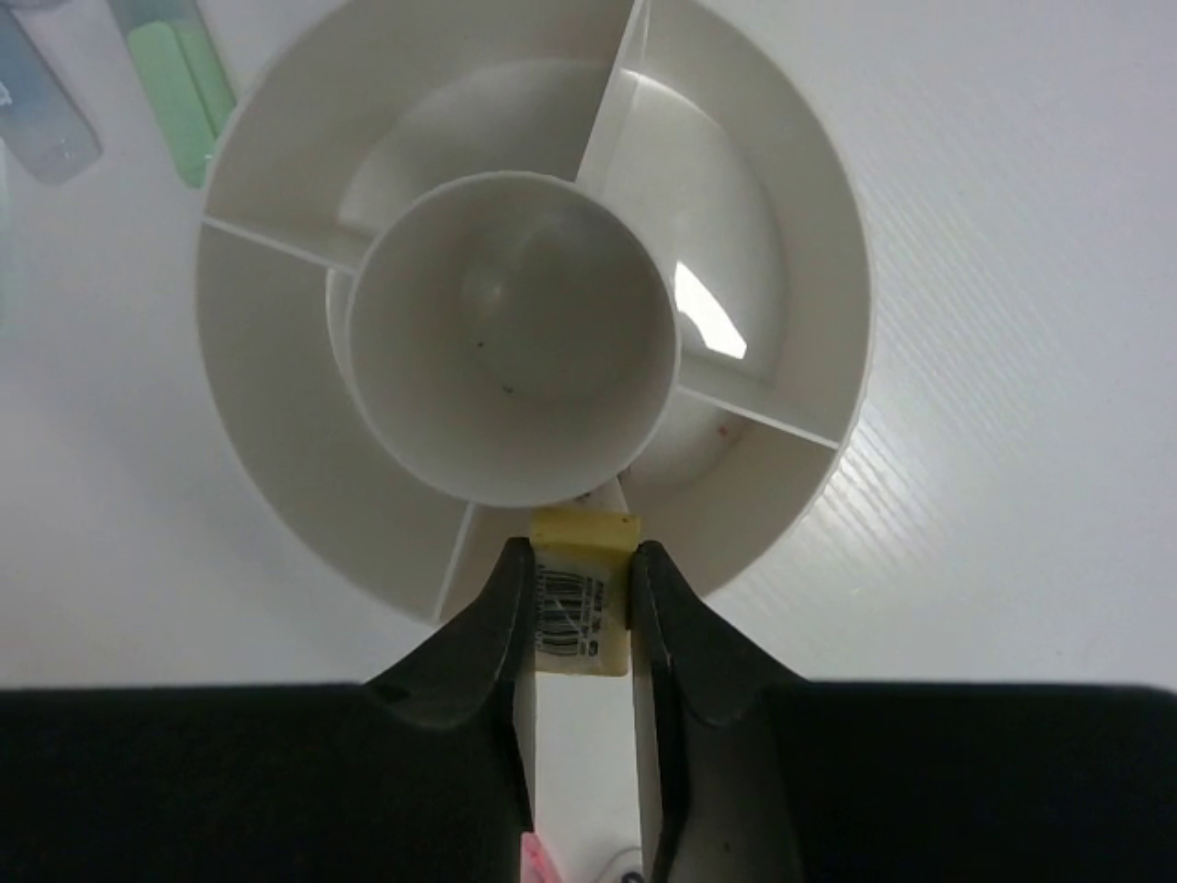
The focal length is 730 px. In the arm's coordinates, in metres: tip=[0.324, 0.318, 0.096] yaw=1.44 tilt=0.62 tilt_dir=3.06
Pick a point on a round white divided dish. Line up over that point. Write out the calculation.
Round white divided dish: at (582, 105)
Spot straight below the gripper: (588, 555)
Gap right in the image ≈ -0.006 m
Gap up in the image ≈ 0.109 m
Image right, in the arm's axes = (cos(yaw), sin(yaw)) = (cos(1.44), sin(1.44)) = (0.130, 0.991)
Image up, in the arm's axes = (-sin(yaw), cos(yaw)) = (-0.991, 0.130)
Move = gap right × image right + gap up × image up = -0.006 × (0.130, 0.991) + 0.109 × (-0.991, 0.130) = (-0.109, 0.008) m
Target = tip + move = (0.324, 0.318) + (-0.109, 0.008) = (0.215, 0.326) m
Length of the move = √((-0.109)² + 0.008²) = 0.109 m
Lined up already (within 0.02 m)? 0.109 ≥ 0.02, so no
